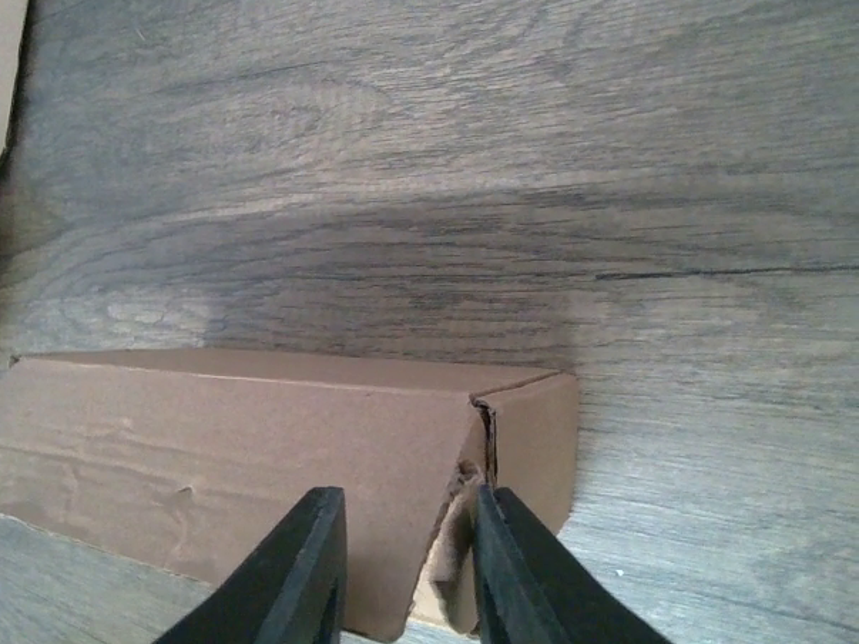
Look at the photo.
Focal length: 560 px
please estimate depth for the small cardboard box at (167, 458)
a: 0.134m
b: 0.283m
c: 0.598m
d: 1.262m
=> a
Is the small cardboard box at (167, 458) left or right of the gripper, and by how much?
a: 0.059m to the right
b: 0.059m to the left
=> b
